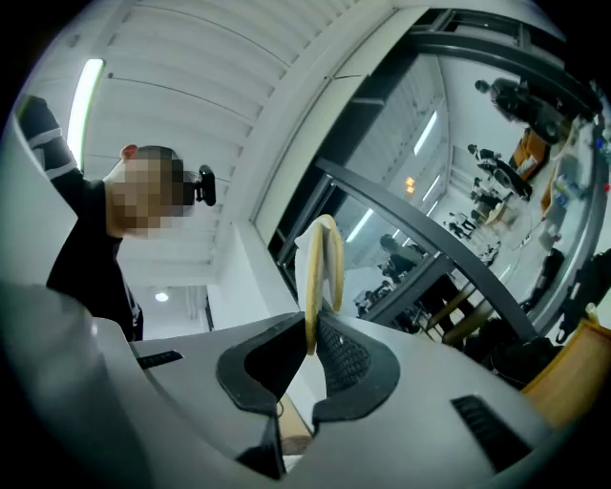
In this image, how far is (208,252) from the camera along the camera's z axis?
187.2 centimetres

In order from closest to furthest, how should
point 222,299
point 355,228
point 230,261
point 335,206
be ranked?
point 355,228
point 335,206
point 230,261
point 222,299

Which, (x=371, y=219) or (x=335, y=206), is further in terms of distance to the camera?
(x=335, y=206)

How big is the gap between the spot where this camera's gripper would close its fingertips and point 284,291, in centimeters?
101.5

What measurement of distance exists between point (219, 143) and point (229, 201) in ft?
2.06

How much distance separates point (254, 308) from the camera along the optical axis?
99.7cm

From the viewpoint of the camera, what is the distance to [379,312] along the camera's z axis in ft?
2.11

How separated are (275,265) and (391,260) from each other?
0.92 meters

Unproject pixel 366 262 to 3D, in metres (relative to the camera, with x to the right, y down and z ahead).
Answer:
(0.315, 0.109, 0.800)

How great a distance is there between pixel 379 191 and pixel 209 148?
1.60m

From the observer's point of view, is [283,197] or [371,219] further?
[283,197]

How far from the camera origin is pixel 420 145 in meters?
2.24

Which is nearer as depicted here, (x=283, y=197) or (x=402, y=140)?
(x=283, y=197)

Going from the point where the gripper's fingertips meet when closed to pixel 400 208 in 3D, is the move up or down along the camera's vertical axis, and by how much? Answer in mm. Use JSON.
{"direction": "up", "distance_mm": 214}

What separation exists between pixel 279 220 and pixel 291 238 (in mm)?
210

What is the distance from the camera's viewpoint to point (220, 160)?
1.25 metres

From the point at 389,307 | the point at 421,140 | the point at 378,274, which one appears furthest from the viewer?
the point at 421,140

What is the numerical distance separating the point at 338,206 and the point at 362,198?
26.8cm

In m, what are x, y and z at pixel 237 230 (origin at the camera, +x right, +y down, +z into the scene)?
(-0.754, -0.129, 1.366)

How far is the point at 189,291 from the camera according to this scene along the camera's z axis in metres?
4.34

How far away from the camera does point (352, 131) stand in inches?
37.91

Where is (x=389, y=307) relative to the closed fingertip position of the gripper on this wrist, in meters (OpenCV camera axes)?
(0.386, 0.255, 0.508)

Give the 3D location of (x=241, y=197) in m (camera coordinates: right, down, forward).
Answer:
(-0.714, -0.468, 1.339)

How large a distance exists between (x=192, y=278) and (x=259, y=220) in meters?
1.35

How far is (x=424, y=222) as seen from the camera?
52.3cm

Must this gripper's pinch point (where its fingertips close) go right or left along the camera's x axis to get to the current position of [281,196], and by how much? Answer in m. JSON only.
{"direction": "left", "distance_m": 0.259}

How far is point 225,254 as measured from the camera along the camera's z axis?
165.0 centimetres
